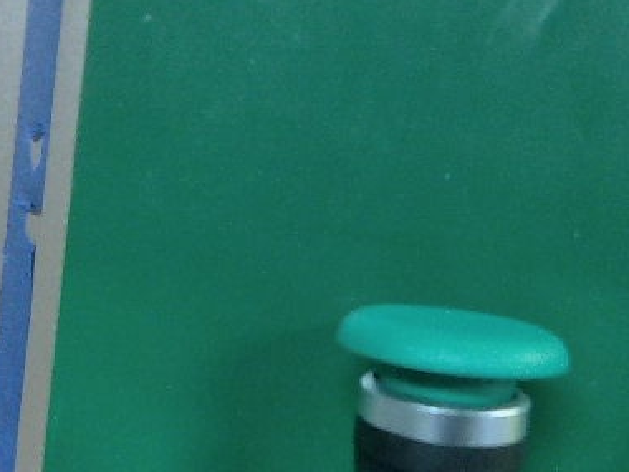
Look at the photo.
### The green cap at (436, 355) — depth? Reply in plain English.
I'd estimate 133 mm.

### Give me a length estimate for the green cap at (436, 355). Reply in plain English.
Roughly 42 mm at its longest.

